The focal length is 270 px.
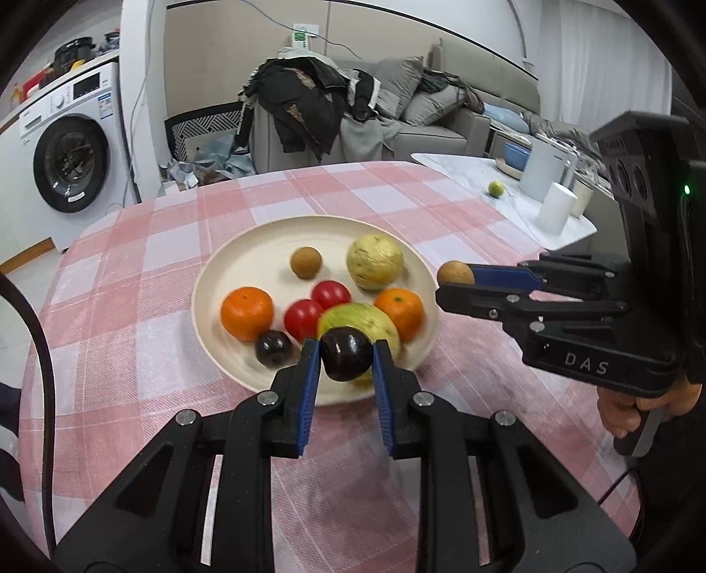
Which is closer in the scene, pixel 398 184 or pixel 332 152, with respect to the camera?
pixel 398 184

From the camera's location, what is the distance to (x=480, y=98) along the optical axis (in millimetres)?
1200

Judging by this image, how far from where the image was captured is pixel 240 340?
18.6cm

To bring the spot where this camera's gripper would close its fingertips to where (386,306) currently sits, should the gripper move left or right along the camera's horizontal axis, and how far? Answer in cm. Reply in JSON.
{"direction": "right", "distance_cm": 2.9}

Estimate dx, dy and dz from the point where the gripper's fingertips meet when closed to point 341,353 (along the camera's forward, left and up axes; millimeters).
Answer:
(-18, 1, 2)

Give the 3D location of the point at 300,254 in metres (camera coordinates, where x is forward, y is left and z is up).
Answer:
(0.229, 0.038, 0.019)

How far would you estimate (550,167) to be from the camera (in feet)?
2.132

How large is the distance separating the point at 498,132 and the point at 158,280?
1.442 metres

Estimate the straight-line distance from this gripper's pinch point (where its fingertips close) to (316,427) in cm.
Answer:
6.6

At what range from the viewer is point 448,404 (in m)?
0.074

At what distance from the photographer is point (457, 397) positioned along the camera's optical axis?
17.0 cm

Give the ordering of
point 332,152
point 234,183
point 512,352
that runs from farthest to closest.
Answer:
point 332,152 → point 234,183 → point 512,352

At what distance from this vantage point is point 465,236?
0.329 metres

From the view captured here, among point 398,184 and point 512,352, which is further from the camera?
point 398,184

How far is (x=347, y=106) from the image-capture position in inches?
40.95

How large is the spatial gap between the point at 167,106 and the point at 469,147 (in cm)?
186.2

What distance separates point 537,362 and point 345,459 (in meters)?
0.119

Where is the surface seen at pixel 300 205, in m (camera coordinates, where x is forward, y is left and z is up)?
(0.348, 0.059, 0.094)

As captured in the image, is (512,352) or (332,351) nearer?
(332,351)

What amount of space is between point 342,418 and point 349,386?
0.072 feet

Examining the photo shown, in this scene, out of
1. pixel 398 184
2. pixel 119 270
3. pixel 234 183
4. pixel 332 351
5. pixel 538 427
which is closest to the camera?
pixel 332 351

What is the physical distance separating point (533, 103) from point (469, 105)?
196.8cm

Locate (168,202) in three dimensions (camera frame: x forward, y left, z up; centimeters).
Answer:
(34.3, 27.3, 11.5)

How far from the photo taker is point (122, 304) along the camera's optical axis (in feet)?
0.650

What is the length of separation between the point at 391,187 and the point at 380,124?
89.0cm

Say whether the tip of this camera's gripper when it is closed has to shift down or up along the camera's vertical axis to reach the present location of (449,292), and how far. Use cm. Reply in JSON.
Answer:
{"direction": "up", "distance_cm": 2.6}

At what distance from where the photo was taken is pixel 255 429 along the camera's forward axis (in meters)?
0.063
